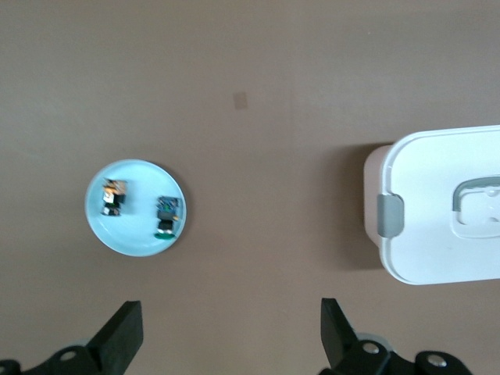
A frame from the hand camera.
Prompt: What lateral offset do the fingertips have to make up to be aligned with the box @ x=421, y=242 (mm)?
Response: In the left-right direction, the box @ x=421, y=242 is displaced from the claw by 264 millimeters to the right.

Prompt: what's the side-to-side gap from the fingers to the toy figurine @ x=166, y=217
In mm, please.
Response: To line the gripper up with the toy figurine @ x=166, y=217, it needs to move 149 millimeters to the left.

